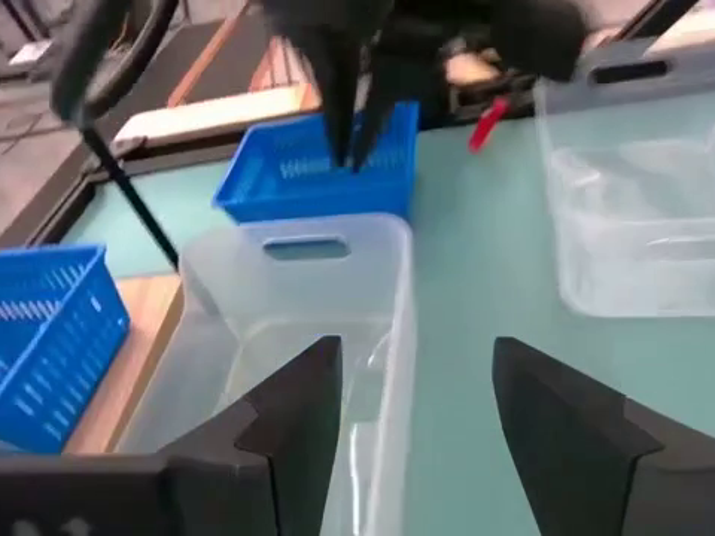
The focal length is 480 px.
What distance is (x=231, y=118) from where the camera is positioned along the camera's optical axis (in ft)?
1.883

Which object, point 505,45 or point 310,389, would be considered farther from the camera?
point 505,45

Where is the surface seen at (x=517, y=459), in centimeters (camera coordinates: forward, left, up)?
(9.1, -3.1, -3.7)

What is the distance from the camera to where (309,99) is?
1.857 feet

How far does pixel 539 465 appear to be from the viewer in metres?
0.082

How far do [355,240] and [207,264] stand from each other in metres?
0.110

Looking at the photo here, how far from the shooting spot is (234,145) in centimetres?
53.2

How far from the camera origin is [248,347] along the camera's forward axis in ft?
1.099

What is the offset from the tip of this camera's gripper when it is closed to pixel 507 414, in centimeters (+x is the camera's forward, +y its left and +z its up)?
(-1.4, -1.6, -0.9)

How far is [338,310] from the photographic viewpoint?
1.098 feet

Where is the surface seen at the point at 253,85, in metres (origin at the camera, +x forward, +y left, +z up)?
(2.668, 0.565, 1.000)

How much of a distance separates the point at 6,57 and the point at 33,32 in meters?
0.299

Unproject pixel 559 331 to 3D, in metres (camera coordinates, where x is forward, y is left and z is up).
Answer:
(0.285, -0.122, -0.038)

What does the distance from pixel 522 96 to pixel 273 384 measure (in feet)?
1.463

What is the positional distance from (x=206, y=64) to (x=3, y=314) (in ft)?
10.193

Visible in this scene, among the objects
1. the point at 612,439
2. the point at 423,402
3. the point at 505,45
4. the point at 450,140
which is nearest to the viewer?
the point at 612,439

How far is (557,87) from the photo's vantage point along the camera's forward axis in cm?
37.4

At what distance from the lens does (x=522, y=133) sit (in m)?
0.432

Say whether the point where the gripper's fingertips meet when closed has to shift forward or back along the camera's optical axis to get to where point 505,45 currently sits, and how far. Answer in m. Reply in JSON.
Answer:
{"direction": "forward", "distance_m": 0.071}

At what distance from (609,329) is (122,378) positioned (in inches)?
11.33

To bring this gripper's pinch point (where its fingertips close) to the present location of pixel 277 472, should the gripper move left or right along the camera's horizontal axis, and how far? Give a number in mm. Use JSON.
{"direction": "left", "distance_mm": 24}

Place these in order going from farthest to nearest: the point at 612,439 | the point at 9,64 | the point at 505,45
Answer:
1. the point at 9,64
2. the point at 505,45
3. the point at 612,439

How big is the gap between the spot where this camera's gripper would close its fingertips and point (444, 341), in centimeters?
19.8

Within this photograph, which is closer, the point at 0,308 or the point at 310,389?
the point at 310,389

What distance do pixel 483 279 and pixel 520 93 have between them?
8.85 inches

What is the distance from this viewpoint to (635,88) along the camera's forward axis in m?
0.365

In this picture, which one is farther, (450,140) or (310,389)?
(450,140)
